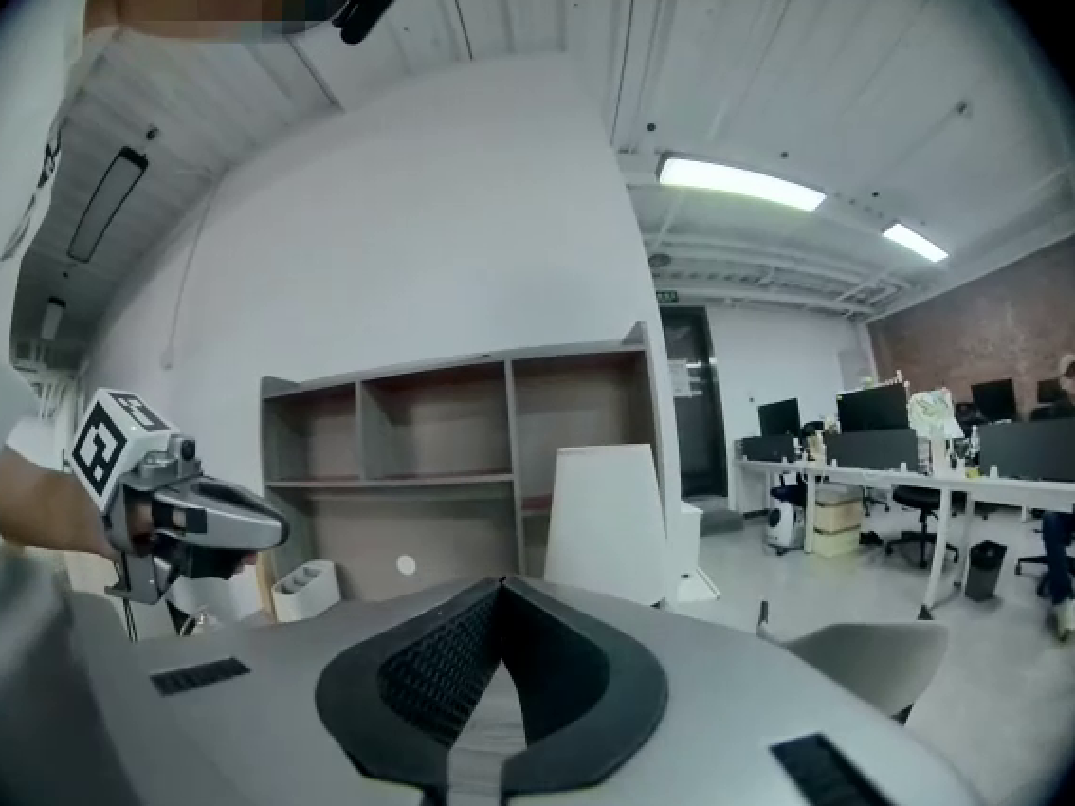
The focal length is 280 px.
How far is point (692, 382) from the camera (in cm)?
309.0
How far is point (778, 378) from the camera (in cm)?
286.4
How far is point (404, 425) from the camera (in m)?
0.667
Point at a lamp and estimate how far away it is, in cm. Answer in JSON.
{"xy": [613, 524], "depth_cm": 28.2}
